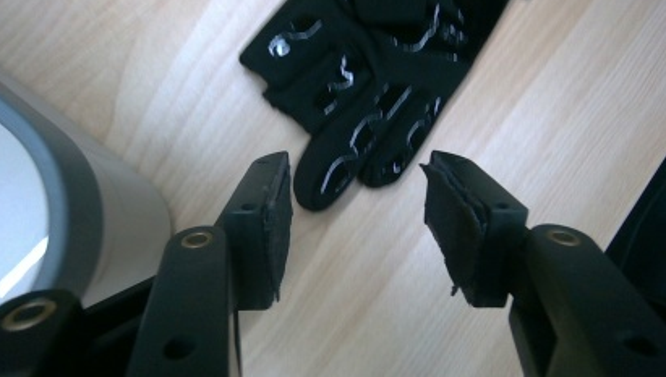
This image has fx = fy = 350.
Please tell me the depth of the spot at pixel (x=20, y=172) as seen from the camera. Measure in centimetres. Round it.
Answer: Approximately 8 centimetres
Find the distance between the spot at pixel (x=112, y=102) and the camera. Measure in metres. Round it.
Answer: Approximately 0.18 metres
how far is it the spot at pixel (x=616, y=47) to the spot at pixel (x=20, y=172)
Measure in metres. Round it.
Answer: Approximately 0.27 metres
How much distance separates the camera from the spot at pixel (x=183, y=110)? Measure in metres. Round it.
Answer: Approximately 0.18 metres
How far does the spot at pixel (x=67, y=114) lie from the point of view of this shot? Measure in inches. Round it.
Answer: Approximately 7 inches
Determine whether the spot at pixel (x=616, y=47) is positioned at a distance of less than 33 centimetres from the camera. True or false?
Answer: True
